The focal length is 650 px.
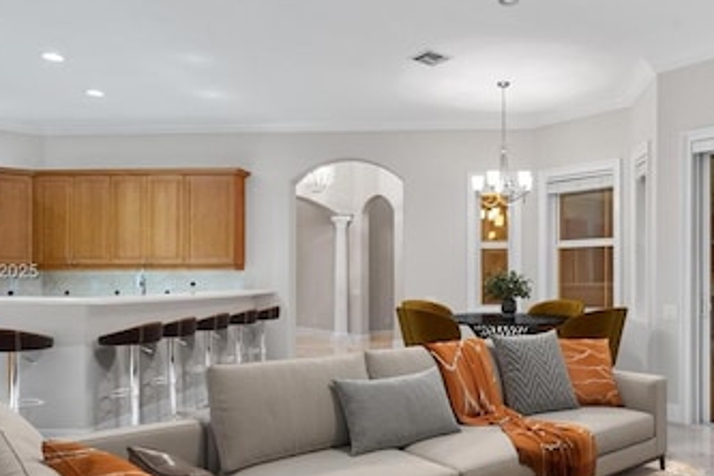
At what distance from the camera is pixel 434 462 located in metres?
2.75

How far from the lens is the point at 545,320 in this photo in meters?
5.20

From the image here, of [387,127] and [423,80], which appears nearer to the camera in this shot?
[423,80]

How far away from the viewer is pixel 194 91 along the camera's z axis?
6.69m

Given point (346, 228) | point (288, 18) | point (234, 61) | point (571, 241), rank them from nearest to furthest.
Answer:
point (288, 18) < point (234, 61) < point (571, 241) < point (346, 228)

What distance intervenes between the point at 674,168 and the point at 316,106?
3.76 m

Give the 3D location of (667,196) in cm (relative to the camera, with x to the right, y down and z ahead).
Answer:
(254, -34, 500)

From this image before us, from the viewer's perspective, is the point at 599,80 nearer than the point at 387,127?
Yes

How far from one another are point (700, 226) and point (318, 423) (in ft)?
11.8

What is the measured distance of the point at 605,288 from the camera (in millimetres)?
6646

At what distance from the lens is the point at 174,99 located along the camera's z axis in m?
7.05

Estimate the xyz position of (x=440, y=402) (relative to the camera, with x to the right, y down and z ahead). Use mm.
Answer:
(423, 812, 3139)

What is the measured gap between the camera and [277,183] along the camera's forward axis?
7830mm

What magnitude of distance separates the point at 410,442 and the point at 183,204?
5.48 m

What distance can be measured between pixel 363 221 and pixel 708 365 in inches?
310

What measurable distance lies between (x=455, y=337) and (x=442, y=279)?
205 cm

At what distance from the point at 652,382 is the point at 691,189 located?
1.98 m

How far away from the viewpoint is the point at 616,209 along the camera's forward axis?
6.33 metres

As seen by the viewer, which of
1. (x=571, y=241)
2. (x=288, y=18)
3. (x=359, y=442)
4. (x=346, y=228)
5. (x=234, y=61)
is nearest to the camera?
(x=359, y=442)

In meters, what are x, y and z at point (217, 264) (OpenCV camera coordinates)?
(-1.54, 0.33, 7.77)

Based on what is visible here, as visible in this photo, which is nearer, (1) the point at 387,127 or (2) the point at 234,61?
(2) the point at 234,61

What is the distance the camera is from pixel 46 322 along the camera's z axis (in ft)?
16.8

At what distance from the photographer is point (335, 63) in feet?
18.6
